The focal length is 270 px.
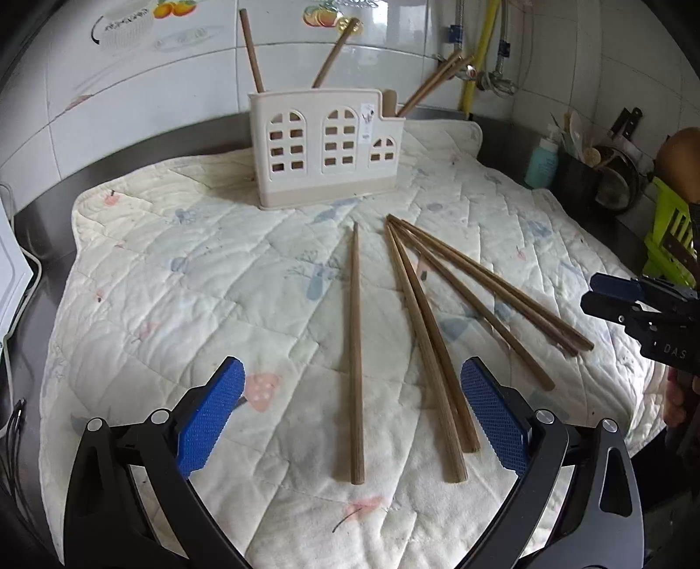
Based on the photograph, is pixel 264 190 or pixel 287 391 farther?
pixel 264 190

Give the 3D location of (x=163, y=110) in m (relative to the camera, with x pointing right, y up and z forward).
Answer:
(-0.274, 0.249, 0.255)

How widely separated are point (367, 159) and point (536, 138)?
521 millimetres

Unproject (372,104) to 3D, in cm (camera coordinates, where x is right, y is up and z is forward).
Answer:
(2.2, 20.7, 26.4)

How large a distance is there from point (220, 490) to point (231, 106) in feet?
1.443

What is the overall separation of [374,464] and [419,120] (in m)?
0.518

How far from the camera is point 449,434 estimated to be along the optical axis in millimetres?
131

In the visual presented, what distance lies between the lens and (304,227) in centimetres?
28.1

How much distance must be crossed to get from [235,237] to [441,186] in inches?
12.24

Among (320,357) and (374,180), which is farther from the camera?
(374,180)

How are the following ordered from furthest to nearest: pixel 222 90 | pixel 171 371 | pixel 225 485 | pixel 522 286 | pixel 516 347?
pixel 222 90 → pixel 522 286 → pixel 516 347 → pixel 171 371 → pixel 225 485

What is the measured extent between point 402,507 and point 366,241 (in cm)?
22.7

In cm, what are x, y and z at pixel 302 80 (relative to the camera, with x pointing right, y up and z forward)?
(-7.7, 31.3, 32.6)

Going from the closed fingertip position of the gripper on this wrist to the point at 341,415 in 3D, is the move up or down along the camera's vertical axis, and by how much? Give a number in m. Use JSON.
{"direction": "down", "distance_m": 0.040}

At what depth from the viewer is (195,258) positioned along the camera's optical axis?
236mm

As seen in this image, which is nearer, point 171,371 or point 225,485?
point 225,485

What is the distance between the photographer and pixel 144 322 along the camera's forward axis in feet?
0.571

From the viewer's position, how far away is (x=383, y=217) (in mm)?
304

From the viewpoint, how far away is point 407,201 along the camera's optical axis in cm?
34.2

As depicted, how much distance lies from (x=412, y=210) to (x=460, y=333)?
18.6 centimetres

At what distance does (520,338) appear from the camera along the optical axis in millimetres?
183

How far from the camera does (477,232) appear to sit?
0.968 ft

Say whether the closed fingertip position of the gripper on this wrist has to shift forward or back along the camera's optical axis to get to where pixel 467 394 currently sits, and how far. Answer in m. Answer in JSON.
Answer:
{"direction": "back", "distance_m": 0.032}

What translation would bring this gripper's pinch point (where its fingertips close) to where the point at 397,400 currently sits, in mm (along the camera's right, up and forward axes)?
(27, -35, 19)

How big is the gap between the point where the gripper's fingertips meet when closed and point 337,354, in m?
0.043

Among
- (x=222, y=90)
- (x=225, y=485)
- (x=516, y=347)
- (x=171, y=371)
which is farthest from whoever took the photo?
(x=222, y=90)

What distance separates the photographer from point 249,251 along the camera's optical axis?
0.811 ft
